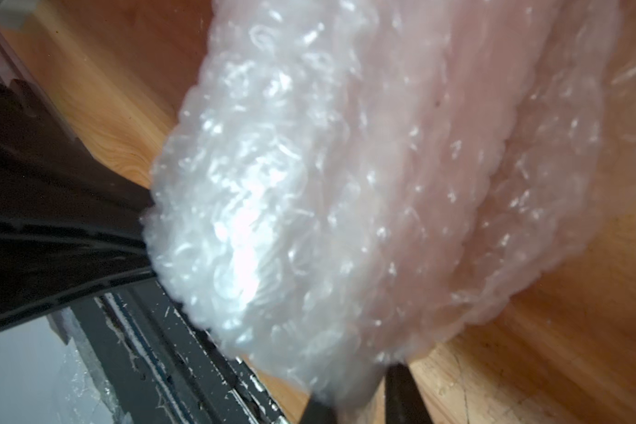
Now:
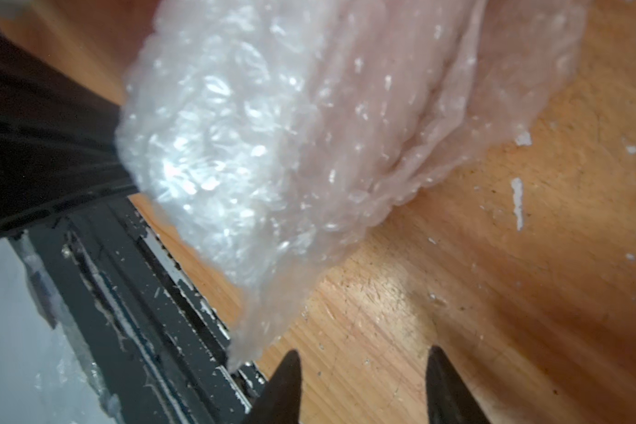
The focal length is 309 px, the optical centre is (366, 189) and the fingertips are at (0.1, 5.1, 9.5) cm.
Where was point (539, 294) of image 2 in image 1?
[573, 335]
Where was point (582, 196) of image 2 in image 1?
[620, 229]
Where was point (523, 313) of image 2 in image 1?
[554, 353]
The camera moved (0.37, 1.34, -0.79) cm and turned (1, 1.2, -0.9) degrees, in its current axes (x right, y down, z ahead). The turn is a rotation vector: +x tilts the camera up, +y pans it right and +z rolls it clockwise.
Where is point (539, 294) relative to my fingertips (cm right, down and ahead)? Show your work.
Same point in image 1: (573, 335)
Lens distortion: small
Without the rotation = (573, 335) rotated by (-1, -1.2, 0.9) degrees = (563, 343)
Parallax in y = 343 - 294 = 49 px
Pixels from centre = 343 - 189 = 154 px
Depth = (focal length * move down - pixels from centre * move ahead) / parallax = (309 * 1.34 - 154 * (-0.79)) / 49 = (414.06 - (-121.66)) / 49 = 535.72 / 49 = 10.9 cm
Right of the camera ~ 6.1 cm
Down from the camera ~ 3.4 cm
From the fingertips = (right, down, depth) - fingertips = (6.1, 3.4, 10.9) - (0.1, 5.1, 9.5) = (6.0, -1.7, 1.4) cm
If I closed now, would that point be between the fingertips? no
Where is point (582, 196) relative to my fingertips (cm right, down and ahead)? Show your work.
Same point in image 1: (620, 229)
Lens distortion: small
Without the rotation = (620, 229) rotated by (-1, -1.2, 0.9) degrees = (609, 238)
Parallax in y = 238 - 196 = 42 px
Pixels from centre = 238 - 189 = 49 px
Depth = (focal length * move down - pixels from centre * move ahead) / parallax = (309 * 1.34 - 49 * (-0.79)) / 42 = (414.06 - (-38.71)) / 42 = 452.77 / 42 = 10.8 cm
Right of the camera = (x - centre x) * depth / focal length = (582 - 366) * 10.8 / 309 = 7.5 cm
Down from the camera = (y - centre y) * depth / focal length = (196 - 189) * 10.8 / 309 = 0.2 cm
From the fingertips = (right, down, depth) - fingertips = (7.5, 0.2, 10.8) - (0.1, 5.1, 9.5) = (7.4, -4.9, 1.3) cm
If I closed now, would that point be between the fingertips? no
